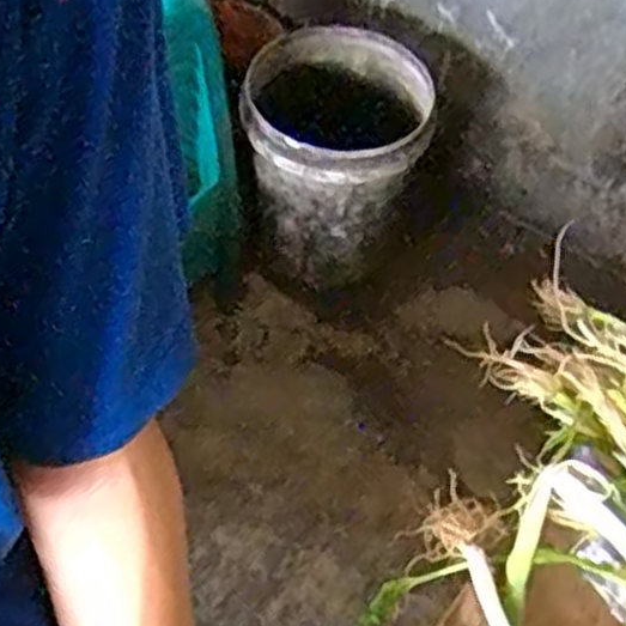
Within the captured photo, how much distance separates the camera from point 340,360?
1595 mm

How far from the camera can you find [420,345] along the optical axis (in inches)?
62.63

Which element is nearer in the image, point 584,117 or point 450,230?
point 584,117

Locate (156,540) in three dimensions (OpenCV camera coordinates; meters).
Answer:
(-0.066, 0.096, 0.379)

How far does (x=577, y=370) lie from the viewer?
0.642 meters

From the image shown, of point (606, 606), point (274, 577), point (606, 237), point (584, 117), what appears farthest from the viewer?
point (606, 237)

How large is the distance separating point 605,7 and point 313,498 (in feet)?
2.744

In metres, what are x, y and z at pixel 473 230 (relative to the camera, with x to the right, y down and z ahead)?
(0.306, -0.157, 1.755)

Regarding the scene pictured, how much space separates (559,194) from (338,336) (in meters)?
0.469

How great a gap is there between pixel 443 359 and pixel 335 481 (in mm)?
302

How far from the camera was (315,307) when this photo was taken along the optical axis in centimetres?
160.4

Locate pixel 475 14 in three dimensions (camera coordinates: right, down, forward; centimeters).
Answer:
(25.5, -46.7, 145.1)

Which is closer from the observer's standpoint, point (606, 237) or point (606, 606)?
point (606, 606)

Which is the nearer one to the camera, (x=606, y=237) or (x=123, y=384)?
(x=123, y=384)

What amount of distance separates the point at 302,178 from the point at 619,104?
493mm

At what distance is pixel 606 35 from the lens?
1.344 metres

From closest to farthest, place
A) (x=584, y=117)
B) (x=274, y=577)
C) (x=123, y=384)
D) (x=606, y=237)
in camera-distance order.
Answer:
(x=123, y=384), (x=274, y=577), (x=584, y=117), (x=606, y=237)

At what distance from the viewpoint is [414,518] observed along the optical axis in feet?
4.660

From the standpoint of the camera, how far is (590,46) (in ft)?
4.496

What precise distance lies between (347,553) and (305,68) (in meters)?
0.791

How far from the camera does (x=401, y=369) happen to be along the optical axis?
158.3cm

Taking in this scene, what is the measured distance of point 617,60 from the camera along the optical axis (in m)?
1.366

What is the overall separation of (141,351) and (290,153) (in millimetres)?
1046
